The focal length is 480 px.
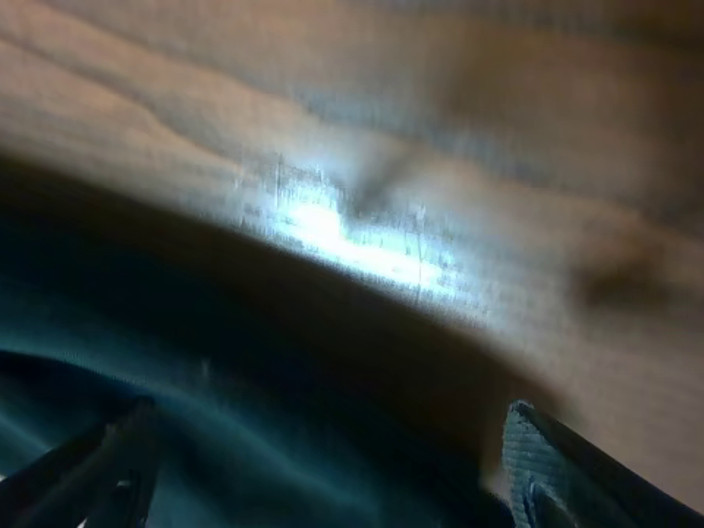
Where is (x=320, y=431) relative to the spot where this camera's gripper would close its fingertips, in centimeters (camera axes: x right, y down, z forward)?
(-0.6, 1.8, 5.3)

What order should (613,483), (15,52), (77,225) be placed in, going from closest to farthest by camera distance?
(613,483)
(15,52)
(77,225)

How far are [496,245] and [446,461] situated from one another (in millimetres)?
72

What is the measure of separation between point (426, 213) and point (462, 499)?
0.090 m

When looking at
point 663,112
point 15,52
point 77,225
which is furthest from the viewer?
point 77,225

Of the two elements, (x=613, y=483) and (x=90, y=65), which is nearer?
(x=613, y=483)

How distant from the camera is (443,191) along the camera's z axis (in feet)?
0.365

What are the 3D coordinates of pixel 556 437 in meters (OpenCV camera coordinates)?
(0.036, 0.030, 0.084)

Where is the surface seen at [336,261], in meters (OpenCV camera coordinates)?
(-0.004, -0.001, 0.129)

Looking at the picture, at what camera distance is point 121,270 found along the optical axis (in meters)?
0.156

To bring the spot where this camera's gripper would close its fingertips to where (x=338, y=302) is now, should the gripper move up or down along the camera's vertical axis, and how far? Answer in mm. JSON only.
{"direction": "up", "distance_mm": 24}

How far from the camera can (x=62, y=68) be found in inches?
5.19

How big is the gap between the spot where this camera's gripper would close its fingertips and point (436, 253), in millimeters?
50

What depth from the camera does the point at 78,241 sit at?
0.159 metres

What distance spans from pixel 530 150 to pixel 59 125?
13.5 centimetres

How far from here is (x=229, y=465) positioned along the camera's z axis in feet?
0.556

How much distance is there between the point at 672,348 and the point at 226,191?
4.55 inches

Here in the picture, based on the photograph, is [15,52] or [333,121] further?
[15,52]

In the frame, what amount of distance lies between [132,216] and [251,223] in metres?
0.043

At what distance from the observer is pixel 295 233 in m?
0.129

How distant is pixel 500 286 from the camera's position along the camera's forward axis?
0.381 ft

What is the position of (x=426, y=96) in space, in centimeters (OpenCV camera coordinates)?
(1.6, -3.6, 10.4)

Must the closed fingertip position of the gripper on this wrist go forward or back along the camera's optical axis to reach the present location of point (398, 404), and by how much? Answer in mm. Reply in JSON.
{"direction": "forward", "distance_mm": 47}

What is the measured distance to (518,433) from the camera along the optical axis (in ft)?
0.325

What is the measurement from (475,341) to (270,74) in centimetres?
8.4

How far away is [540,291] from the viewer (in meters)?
0.113

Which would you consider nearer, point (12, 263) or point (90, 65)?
point (90, 65)
